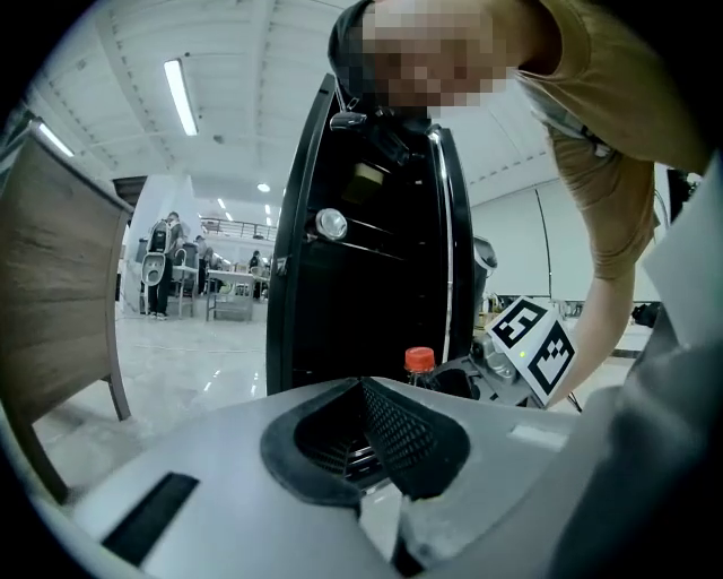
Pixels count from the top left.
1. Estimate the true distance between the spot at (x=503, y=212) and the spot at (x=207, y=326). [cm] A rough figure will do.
About 517 cm.
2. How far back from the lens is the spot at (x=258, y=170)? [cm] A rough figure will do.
About 263 cm.
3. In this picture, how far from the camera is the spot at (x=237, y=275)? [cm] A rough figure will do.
About 230 cm.
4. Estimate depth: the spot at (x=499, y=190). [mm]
About 2385 mm.
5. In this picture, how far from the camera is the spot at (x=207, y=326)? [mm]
About 1781 mm.
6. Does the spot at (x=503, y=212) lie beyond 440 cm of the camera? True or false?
False.
